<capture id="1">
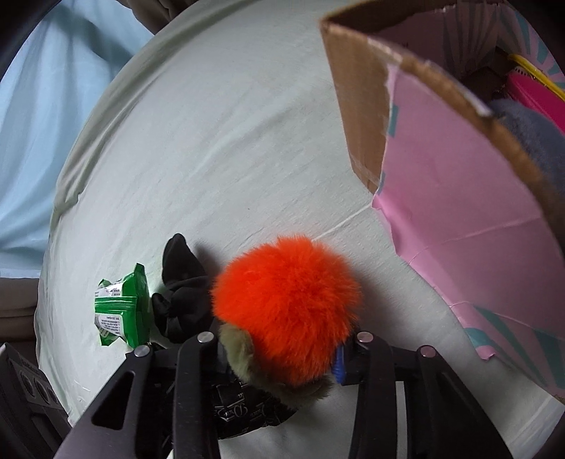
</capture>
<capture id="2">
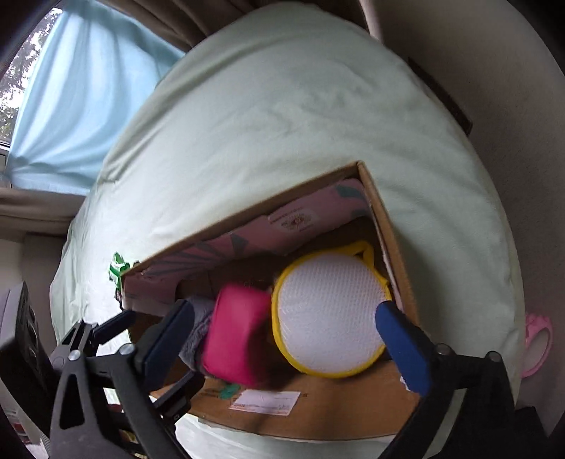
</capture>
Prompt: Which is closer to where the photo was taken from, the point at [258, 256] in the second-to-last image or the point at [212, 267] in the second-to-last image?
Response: point at [258, 256] in the second-to-last image

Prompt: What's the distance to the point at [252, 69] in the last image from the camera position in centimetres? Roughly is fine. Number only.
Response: 28

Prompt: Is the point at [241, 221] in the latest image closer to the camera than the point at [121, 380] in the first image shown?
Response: Nope

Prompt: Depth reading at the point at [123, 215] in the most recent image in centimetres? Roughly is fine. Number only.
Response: 44

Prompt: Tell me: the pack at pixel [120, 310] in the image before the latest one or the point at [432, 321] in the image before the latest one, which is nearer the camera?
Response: point at [432, 321] in the image before the latest one

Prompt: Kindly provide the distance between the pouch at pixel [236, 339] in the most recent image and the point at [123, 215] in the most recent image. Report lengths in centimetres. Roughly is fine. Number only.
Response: 47

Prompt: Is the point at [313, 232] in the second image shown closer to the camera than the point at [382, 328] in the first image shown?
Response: Nope

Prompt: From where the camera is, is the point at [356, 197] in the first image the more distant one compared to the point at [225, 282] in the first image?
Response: Yep

